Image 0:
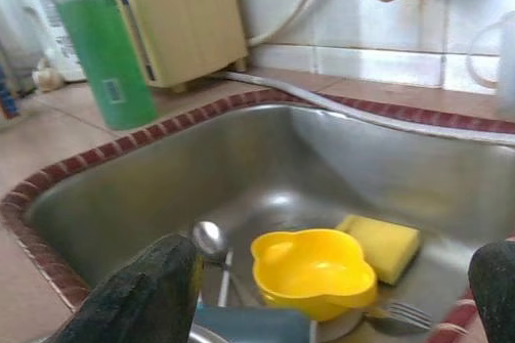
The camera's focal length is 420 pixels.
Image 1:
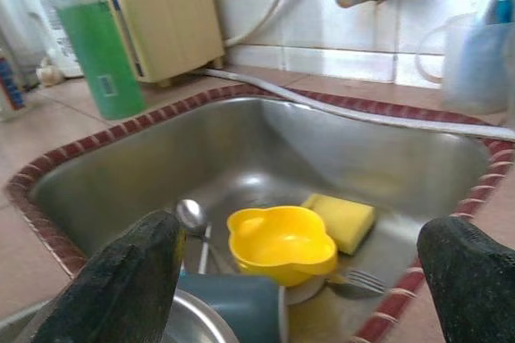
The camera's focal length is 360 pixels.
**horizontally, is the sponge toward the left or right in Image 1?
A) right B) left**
A

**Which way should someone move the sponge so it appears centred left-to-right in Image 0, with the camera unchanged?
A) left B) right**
A

